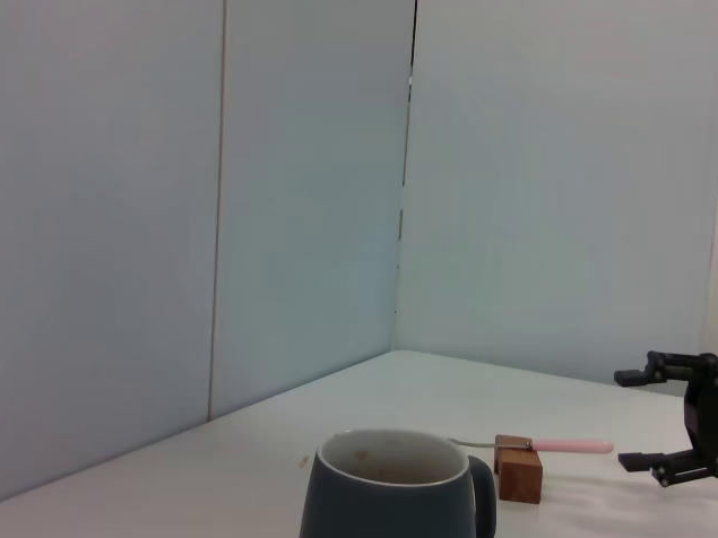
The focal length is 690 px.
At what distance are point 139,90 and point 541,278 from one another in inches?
22.95

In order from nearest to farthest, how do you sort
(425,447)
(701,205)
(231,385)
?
1. (425,447)
2. (231,385)
3. (701,205)

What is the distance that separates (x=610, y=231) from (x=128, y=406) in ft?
2.041

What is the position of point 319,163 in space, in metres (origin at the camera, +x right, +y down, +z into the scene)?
(-0.045, -0.120, 0.779)

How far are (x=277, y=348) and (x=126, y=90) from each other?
1.056 feet

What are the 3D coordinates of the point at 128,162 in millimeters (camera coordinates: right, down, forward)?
(-180, -84, 539)

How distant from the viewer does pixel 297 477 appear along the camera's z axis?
538 millimetres

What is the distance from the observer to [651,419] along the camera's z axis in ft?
2.404

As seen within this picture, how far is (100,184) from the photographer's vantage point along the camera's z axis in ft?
1.696

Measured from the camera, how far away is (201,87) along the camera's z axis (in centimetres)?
60.2

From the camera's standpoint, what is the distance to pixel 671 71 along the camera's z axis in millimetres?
849

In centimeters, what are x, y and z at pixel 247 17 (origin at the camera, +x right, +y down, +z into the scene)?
(-10.4, -23.4, 64.5)

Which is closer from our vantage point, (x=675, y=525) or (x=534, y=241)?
(x=675, y=525)

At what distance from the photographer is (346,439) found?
14.98 inches

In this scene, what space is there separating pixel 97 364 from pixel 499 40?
2.185 ft

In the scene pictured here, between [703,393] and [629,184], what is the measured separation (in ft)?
1.437

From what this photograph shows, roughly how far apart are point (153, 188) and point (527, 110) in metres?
0.544

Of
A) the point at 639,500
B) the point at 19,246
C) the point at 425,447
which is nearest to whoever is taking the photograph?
the point at 425,447

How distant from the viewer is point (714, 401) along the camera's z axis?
0.492 metres

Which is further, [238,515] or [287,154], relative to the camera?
[287,154]

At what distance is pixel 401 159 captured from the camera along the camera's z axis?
970 mm

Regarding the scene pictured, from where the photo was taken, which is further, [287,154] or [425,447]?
[287,154]

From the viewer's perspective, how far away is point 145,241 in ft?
1.843
